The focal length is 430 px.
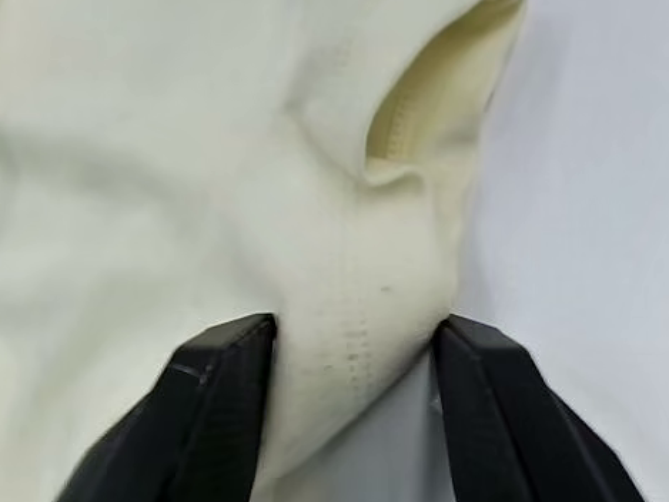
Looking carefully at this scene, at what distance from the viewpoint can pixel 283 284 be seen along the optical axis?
9.5 centimetres

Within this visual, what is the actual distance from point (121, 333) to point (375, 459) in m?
0.083

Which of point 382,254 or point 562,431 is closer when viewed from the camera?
point 562,431

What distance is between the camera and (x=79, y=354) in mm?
133

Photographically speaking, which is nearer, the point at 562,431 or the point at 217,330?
the point at 562,431

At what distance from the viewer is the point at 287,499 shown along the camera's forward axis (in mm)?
97

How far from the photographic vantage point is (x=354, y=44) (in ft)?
0.339

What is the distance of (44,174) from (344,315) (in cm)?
14.7

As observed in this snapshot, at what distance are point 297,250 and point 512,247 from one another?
0.049 metres

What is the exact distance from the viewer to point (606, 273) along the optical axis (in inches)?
3.54

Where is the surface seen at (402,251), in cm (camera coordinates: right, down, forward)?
(1.4, 0.0, 9.0)

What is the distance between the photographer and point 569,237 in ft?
0.310

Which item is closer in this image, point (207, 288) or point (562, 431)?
point (562, 431)

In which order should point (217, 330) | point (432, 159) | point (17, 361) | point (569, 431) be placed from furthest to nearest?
point (17, 361) > point (432, 159) > point (217, 330) > point (569, 431)

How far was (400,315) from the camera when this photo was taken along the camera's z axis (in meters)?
0.085

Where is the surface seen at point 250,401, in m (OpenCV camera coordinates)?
(-0.015, 0.027, 0.076)

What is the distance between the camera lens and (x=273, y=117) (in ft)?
0.396

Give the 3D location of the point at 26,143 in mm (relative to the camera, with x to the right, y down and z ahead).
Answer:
(-120, -41, 181)

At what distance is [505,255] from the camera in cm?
9.7

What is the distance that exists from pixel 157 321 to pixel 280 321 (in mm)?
51

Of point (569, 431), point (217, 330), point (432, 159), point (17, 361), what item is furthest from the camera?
point (17, 361)

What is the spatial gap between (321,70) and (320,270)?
0.162 ft
